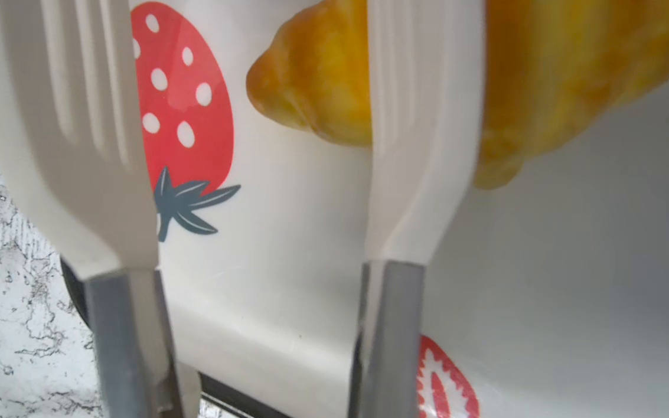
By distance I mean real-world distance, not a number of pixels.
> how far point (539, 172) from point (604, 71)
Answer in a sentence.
The straight-line distance between point (539, 172) and point (604, 71) is 1.8 inches.
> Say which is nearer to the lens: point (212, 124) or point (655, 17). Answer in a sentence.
Of point (655, 17) and point (212, 124), the one nearer the lens is point (655, 17).
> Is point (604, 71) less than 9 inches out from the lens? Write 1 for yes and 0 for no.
1
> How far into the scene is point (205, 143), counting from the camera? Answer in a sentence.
Point (205, 143) sits 6.1 inches from the camera.
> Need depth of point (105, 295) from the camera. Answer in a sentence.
Seen from the camera, point (105, 295) lies at a depth of 2.3 inches.
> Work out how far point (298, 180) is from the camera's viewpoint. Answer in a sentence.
Point (298, 180) appears at a camera distance of 5.9 inches.
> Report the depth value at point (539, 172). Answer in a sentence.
Point (539, 172) lies at roughly 5.7 inches from the camera.
